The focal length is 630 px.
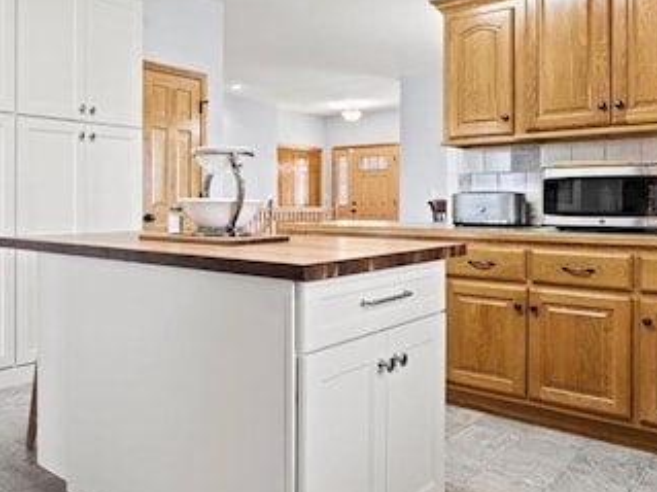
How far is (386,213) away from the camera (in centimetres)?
1160

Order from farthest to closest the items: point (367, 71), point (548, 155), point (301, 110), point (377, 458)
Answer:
point (301, 110), point (367, 71), point (548, 155), point (377, 458)

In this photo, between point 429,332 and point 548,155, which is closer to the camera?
point 429,332

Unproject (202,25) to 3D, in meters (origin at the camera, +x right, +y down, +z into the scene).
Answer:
(-1.06, -1.85, 5.14)

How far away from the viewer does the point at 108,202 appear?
12.9ft

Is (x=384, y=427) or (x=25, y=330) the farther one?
(x=25, y=330)

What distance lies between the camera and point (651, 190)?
10.0ft

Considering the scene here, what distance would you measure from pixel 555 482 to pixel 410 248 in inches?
48.1

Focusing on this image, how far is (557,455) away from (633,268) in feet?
2.70

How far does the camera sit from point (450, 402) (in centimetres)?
342

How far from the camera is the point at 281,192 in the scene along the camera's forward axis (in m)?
11.5

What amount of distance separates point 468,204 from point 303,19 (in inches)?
125

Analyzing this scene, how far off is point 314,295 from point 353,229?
2225 mm

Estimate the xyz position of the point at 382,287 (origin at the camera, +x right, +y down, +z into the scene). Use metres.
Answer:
(0.13, 0.11, 1.75)

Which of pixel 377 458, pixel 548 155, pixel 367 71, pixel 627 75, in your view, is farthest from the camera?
pixel 367 71

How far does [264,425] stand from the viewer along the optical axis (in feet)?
4.91

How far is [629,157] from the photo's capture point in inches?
133

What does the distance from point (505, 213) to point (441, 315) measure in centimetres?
158

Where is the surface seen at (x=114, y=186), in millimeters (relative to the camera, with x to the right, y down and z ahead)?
(-1403, -391, 3959)

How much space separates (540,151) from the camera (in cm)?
363

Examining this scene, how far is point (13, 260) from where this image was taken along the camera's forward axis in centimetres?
336

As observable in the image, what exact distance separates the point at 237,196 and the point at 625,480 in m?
1.78

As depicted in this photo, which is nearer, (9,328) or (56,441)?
(56,441)
